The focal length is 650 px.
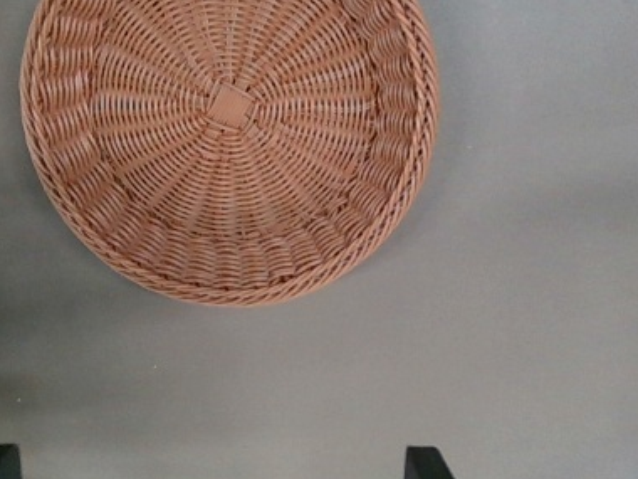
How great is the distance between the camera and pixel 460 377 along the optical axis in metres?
0.591

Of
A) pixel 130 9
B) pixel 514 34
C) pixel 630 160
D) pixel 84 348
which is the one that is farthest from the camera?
pixel 84 348

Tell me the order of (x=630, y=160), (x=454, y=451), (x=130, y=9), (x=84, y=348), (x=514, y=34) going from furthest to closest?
(x=454, y=451) > (x=84, y=348) > (x=630, y=160) > (x=514, y=34) > (x=130, y=9)

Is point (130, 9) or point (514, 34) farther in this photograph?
point (514, 34)

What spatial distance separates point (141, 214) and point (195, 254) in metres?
0.054

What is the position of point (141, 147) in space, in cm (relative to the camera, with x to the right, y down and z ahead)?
(-13.8, -7.2, 49.9)

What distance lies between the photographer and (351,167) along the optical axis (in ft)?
1.668

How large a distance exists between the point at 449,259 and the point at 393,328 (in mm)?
77

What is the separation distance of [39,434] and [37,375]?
0.064m

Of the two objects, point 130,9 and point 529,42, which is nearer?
point 130,9

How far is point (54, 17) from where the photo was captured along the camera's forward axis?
43.2 centimetres

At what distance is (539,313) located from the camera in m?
0.574

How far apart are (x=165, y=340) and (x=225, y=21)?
0.275 metres

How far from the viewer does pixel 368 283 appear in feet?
1.830

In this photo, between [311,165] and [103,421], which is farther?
[103,421]

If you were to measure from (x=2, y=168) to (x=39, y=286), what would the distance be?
106 millimetres

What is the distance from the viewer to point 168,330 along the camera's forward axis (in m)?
0.565

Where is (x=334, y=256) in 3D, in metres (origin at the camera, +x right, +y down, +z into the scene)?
(0.011, 0.013, 0.491)

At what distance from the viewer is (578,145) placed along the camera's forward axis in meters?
0.527

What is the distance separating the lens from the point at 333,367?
0.583 metres

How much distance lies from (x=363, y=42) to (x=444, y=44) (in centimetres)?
6.3

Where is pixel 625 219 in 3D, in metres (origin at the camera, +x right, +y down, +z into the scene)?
(0.248, -0.016, 0.549)

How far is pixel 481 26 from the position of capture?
1.622 ft
